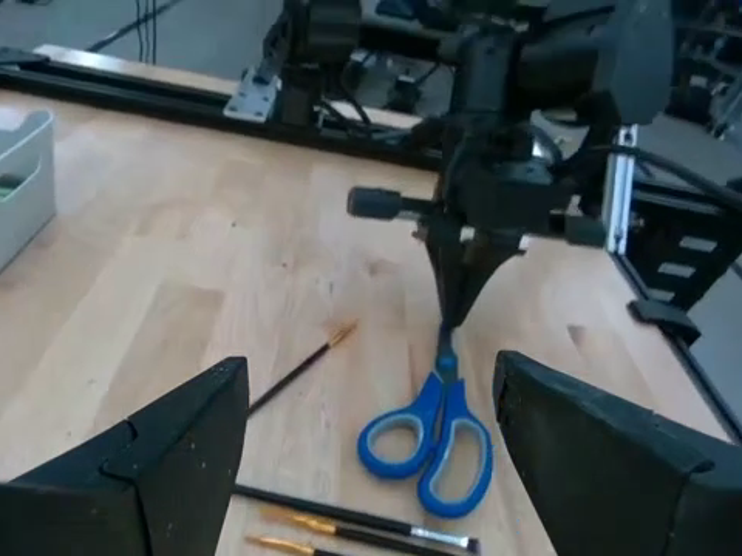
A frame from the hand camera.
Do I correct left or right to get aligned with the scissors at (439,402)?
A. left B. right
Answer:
B.
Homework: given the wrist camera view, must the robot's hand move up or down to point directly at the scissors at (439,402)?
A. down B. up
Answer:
A.
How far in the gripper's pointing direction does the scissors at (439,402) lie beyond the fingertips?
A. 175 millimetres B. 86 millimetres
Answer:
A.
